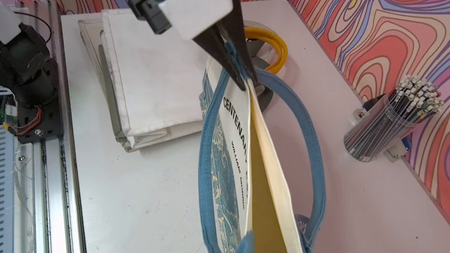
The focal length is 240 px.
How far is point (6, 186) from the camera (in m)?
0.40
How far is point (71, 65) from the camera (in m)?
0.54
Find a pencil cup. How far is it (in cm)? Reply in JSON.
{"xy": [381, 127], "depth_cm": 48.5}
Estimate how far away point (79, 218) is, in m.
0.41
